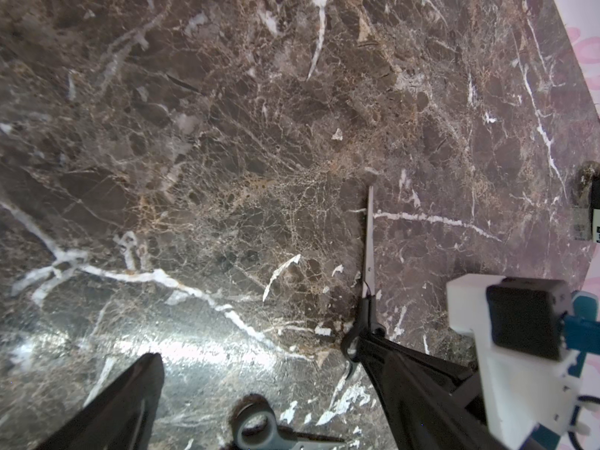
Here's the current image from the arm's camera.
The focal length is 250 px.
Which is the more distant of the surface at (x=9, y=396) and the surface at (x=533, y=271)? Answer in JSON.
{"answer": "surface at (x=533, y=271)"}

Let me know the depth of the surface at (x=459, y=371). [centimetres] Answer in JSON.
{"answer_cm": 19.5}

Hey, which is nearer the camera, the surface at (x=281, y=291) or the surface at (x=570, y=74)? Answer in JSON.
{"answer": "surface at (x=281, y=291)"}

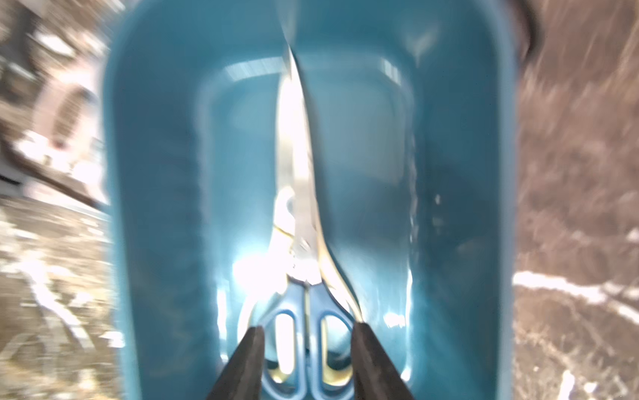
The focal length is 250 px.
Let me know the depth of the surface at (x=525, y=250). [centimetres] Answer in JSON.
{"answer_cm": 17.0}

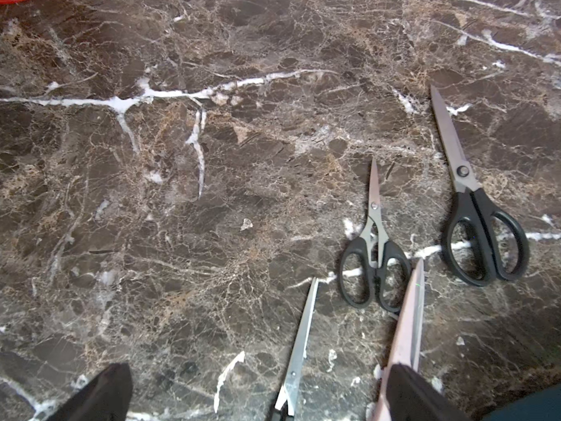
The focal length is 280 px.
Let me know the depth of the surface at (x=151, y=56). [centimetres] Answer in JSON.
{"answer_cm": 24.1}

